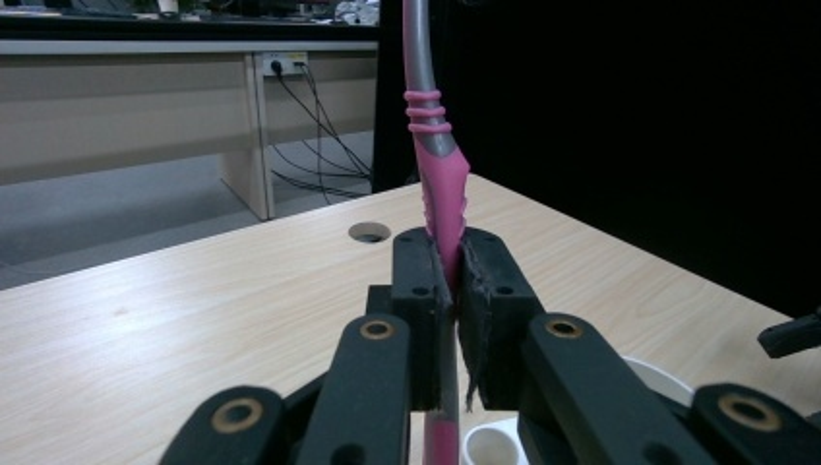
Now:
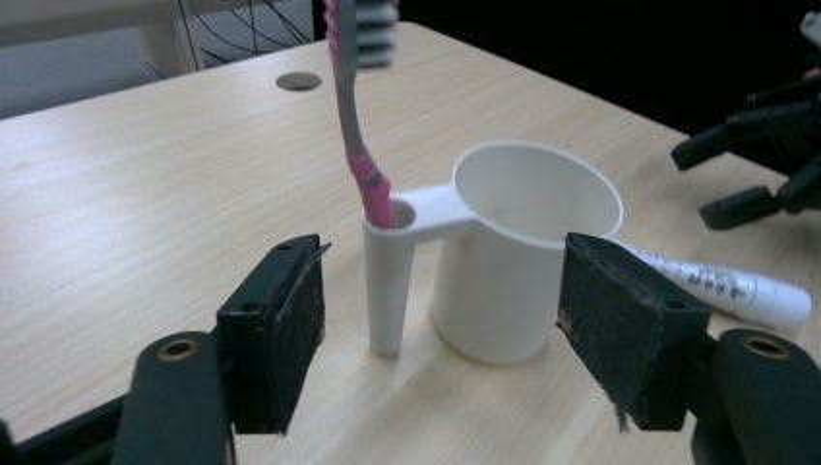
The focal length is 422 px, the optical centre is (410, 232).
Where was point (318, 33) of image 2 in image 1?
[377, 164]
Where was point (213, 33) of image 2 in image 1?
[284, 158]
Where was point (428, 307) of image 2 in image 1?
out of view
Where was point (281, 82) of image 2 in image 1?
[353, 232]
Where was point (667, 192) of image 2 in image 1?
[756, 377]
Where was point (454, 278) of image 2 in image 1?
out of view
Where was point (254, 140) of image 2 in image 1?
[329, 294]
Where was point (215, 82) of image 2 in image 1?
[296, 229]
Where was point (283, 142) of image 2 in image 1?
[356, 297]
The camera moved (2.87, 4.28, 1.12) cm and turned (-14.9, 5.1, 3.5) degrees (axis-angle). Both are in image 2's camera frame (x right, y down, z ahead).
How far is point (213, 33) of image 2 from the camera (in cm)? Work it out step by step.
Match in image 1: (284, 158)
Lens distortion: small
Without the rotation = (284, 158) rotated by (14.9, -5.1, -3.5) degrees = (220, 42)
Shift in y = 42 - 33 = 9 px, too small to triangulate
Depth by eye ~ 191.8 cm
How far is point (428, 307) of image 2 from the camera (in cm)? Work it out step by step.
Match in image 1: out of view, so can't triangulate
Depth by eye ~ 25.7 cm
